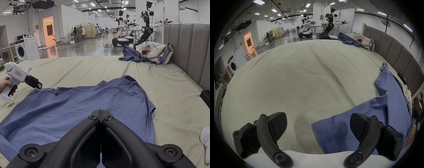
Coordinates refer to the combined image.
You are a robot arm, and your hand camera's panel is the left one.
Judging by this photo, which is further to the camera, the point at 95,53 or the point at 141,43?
the point at 95,53

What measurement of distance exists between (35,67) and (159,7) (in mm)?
4075

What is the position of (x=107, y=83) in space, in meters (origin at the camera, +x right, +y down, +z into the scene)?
(0.012, -0.003, 0.503)

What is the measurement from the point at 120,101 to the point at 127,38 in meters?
4.28

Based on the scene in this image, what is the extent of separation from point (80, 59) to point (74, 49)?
12.821 ft

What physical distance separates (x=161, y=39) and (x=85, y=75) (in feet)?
11.77

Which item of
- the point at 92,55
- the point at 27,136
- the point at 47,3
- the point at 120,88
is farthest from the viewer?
the point at 47,3

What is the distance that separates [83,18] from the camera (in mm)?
6728

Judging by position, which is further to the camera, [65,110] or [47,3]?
[47,3]

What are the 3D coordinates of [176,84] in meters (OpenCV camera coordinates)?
(0.401, 0.014, 0.479)

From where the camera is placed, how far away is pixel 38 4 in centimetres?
435.5

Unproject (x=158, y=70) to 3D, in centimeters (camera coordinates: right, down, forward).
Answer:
(38.4, -8.9, 65.1)

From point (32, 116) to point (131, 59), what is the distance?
2.743ft

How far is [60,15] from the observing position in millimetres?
5581

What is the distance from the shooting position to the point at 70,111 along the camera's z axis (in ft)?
1.22

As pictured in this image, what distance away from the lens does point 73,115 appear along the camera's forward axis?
0.36 meters

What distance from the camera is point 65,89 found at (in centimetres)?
48.9

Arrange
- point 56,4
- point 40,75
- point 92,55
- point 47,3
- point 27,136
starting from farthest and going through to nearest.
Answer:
point 56,4 > point 47,3 > point 92,55 > point 40,75 > point 27,136

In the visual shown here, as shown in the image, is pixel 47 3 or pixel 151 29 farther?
pixel 47 3

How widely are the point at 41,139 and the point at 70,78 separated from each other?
0.44 meters

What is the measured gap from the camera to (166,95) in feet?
1.36

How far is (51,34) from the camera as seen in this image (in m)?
6.56

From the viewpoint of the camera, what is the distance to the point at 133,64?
784 mm
